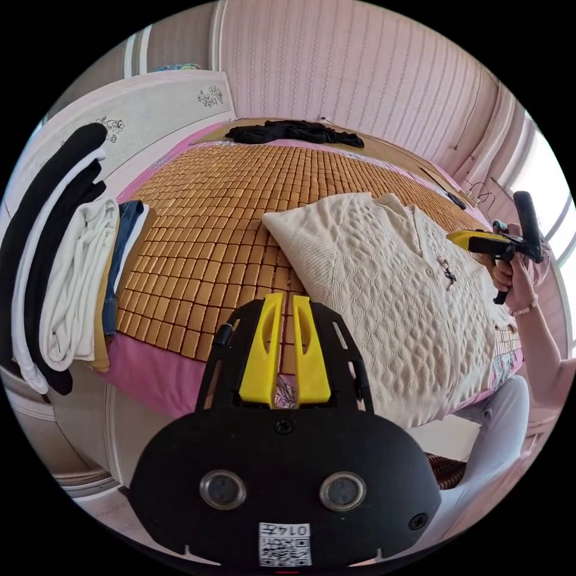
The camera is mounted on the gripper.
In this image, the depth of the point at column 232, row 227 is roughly 33.5 centimeters.
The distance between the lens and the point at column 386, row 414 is 19.4 centimeters.
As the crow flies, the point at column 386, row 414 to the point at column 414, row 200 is 74.9 centimeters.
